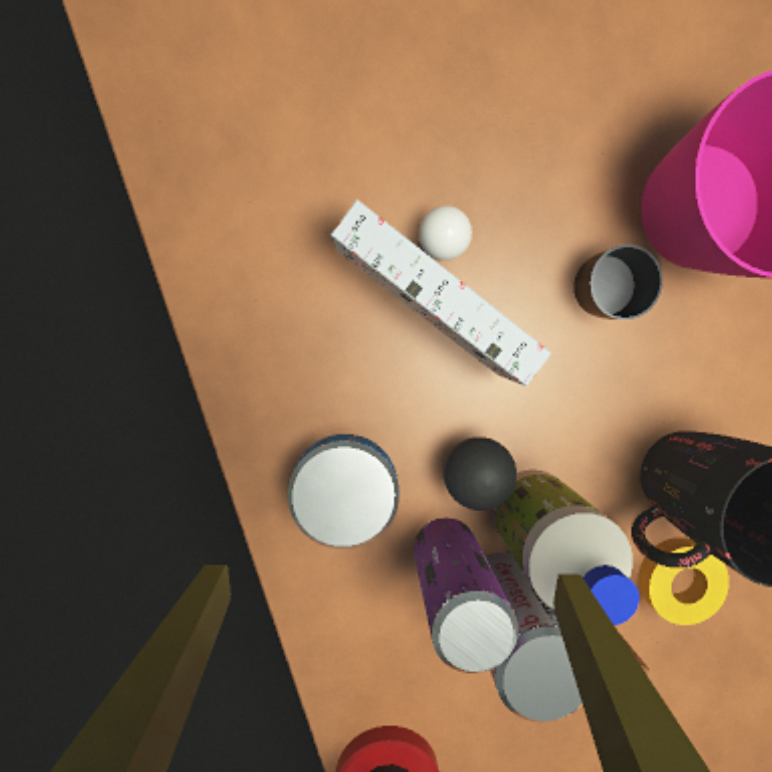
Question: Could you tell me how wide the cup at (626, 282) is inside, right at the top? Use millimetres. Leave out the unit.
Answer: 51

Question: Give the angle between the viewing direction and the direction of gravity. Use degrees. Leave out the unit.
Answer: 7

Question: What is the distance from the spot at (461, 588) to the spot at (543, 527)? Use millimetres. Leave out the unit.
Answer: 67

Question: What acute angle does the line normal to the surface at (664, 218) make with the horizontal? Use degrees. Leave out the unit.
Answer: 10

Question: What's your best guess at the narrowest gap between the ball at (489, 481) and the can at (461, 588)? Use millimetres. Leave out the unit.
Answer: 19

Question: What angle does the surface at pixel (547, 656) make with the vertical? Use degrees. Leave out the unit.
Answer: 90

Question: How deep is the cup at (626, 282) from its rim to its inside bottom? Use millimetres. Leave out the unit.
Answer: 36

